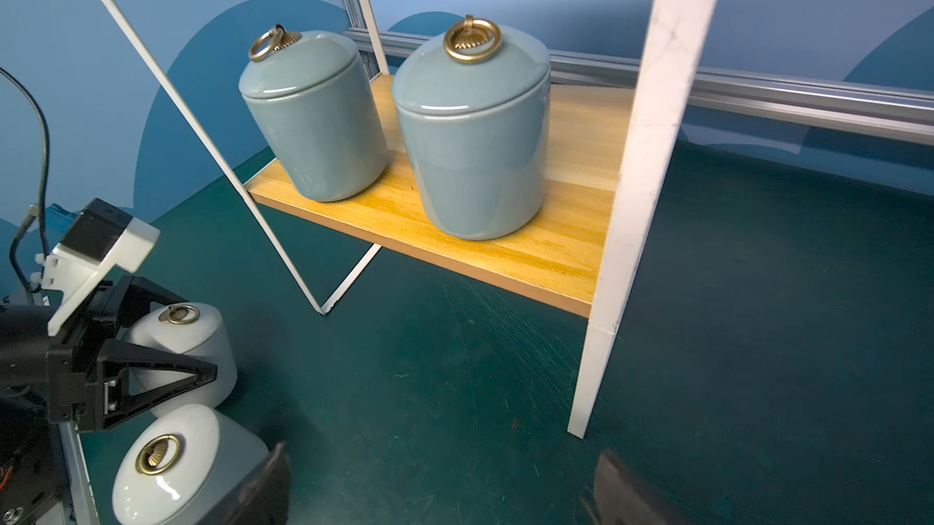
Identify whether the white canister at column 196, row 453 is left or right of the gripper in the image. left
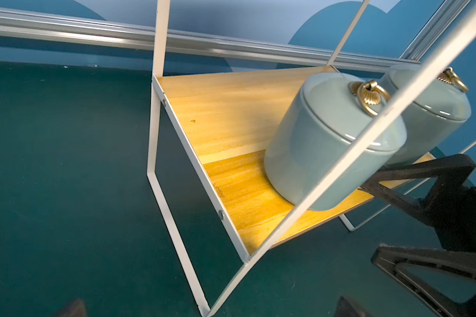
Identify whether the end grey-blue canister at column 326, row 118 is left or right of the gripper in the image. right
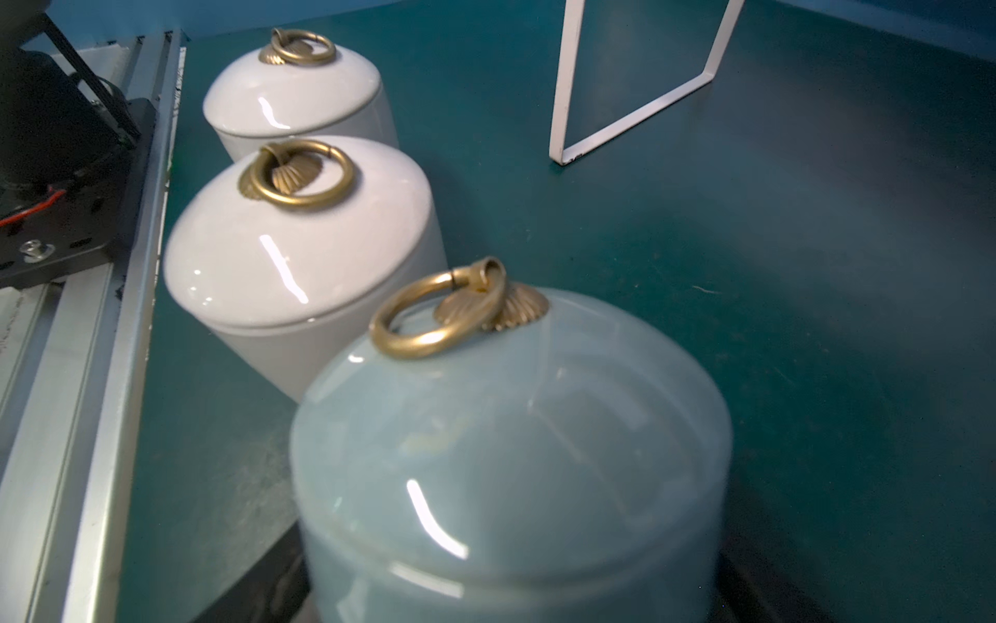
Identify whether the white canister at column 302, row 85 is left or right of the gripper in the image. left
